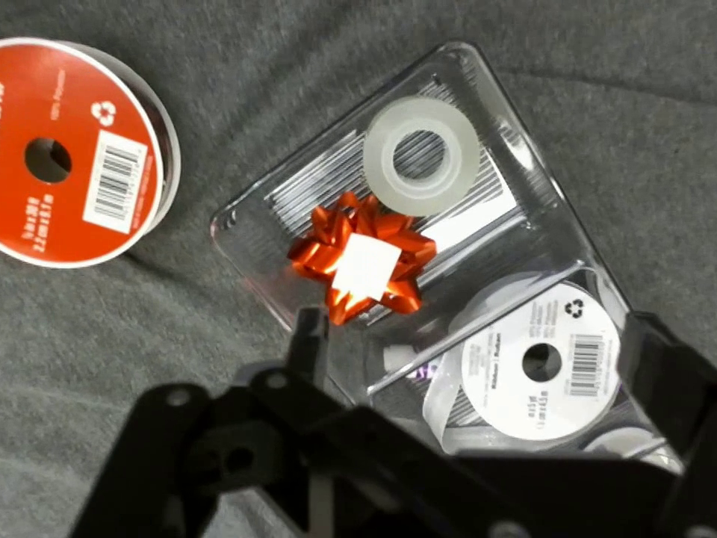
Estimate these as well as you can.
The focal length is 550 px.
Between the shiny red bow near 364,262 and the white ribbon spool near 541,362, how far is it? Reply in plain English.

Close to 105 mm.

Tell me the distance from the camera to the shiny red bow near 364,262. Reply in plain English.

The shiny red bow near 364,262 sits about 256 mm away.

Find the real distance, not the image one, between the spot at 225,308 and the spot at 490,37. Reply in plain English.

Straight line: 188 mm.

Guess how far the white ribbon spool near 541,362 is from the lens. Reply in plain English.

275 mm, roughly.

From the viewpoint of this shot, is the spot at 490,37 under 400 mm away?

Yep.

